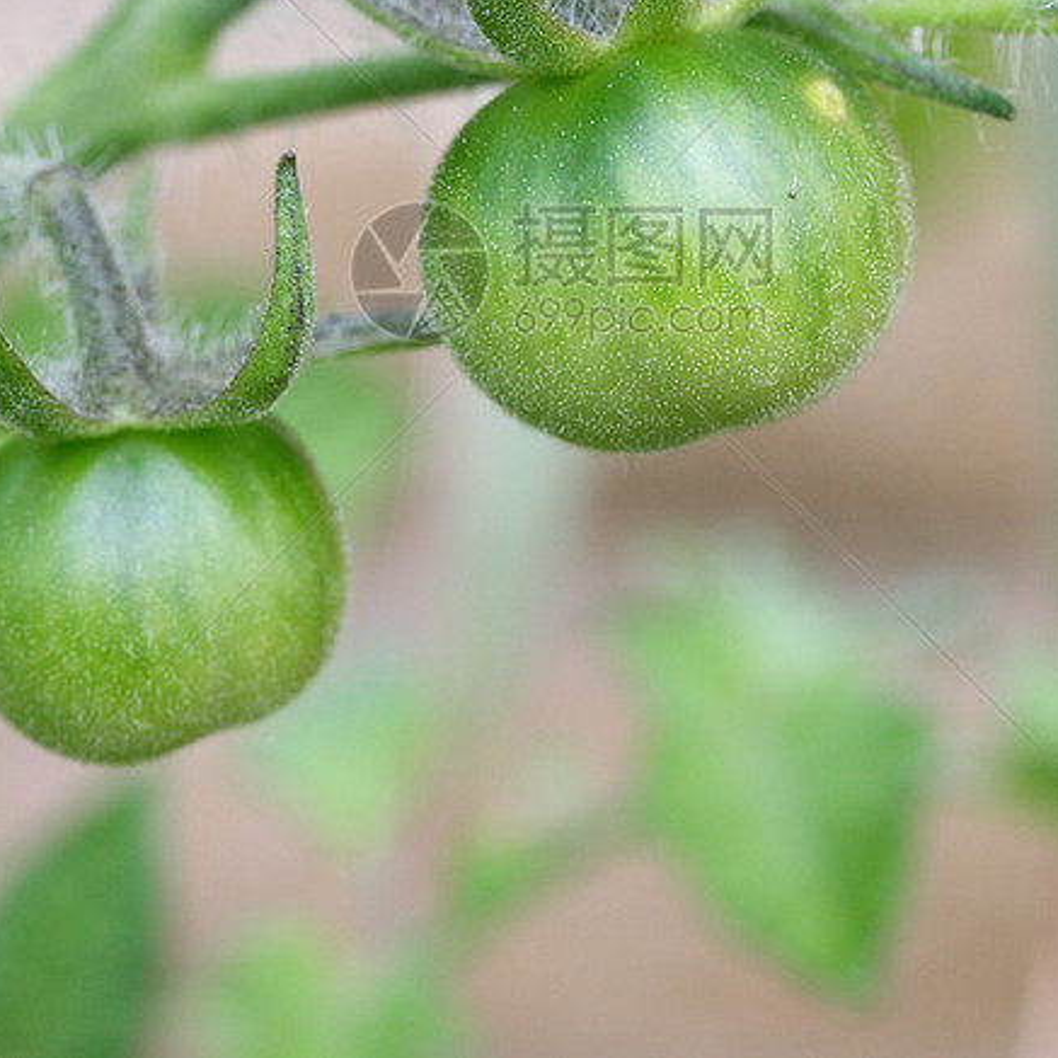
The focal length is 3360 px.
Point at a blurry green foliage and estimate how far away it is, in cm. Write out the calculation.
Position in the image: (780, 768)
Opposite edges: (713, 570), (858, 991)
Span in pixels = √((858 − 713)² + (991 − 570)²) = 445 px
True span ≈ 2.6 cm
Distance = focal length × true span / span in pixels = 3360 × 2.6 / 445 = 19.6 cm
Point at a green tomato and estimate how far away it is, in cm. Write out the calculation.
Position in the image: (667, 243)
Opposite edges: (429, 301), (904, 180)
Span in pixels = √((904 − 429)² + (301 − 180)²) = 490 px
True span ≈ 1.8 cm
Distance = focal length × true span / span in pixels = 3360 × 1.8 / 490 = 12.3 cm
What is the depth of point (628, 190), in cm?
12.1
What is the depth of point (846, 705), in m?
0.201
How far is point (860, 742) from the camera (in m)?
0.198
